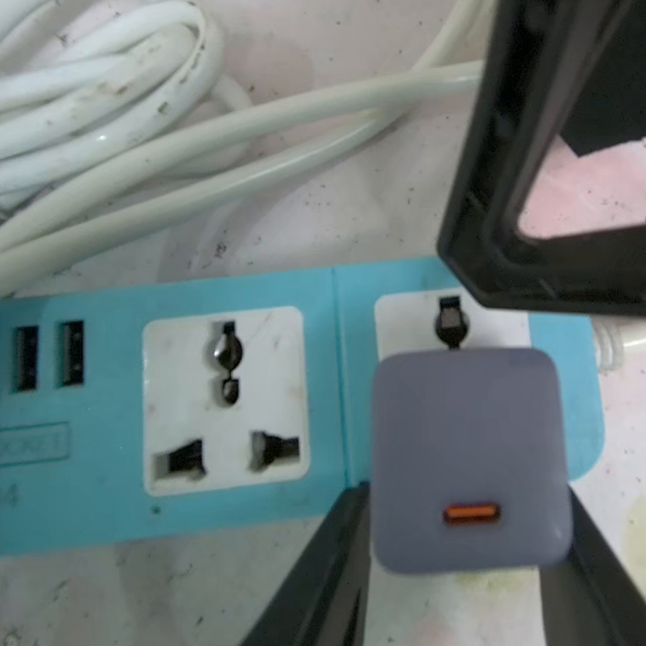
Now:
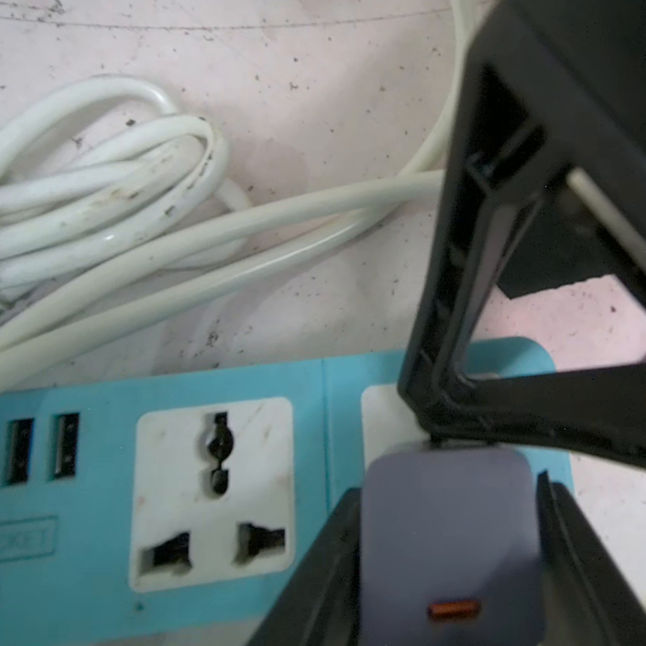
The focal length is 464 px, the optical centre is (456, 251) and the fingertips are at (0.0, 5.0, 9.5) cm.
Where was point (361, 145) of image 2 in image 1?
[370, 39]
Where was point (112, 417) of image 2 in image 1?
[117, 325]
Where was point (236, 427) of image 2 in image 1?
[244, 337]
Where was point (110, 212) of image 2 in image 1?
[99, 108]
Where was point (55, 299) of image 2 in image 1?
[49, 203]
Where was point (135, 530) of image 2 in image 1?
[147, 437]
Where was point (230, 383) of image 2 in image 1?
[238, 291]
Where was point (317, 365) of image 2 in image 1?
[328, 273]
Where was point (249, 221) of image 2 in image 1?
[252, 121]
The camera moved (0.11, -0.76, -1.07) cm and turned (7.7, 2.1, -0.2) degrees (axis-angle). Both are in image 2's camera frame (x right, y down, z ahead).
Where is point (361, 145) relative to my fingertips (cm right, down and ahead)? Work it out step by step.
In image 1: (370, 39)
Lens distortion: small, but non-square pixels can throw off triangulation
Depth: about 16.0 cm
Right of the camera: about -3.3 cm
Down from the camera: about -3.4 cm
From the fingertips = (right, down, depth) - fingertips = (-3.3, -3.4, 16.0) - (0.0, 5.0, 9.5) = (-3.3, -8.4, 6.5) cm
Between the fingers? no
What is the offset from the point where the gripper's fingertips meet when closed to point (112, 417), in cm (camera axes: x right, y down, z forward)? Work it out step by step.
In image 1: (117, 325)
Lens distortion: small
Without the rotation = (117, 325) rotated by (-7.7, -2.1, 0.2) degrees = (78, 393)
Shift in x = 78 - 112 = -34 px
Pixels from centre = 78 - 456 = -378 px
Depth = (focal length * move right - pixels from centre * move ahead) / shift = (464 * 0.11 - (-378) * (-1.07)) / (-34) = (51.04 - 404.46) / (-34) = -353.42 / (-34) = 10.4 cm
Right of the camera: about -7.7 cm
Down from the camera: about 3.5 cm
From the fingertips = (right, down, depth) - fingertips = (-7.7, 3.5, 10.4) - (0.0, 5.0, 9.5) = (-7.7, -1.5, 0.9) cm
Between the fingers? no
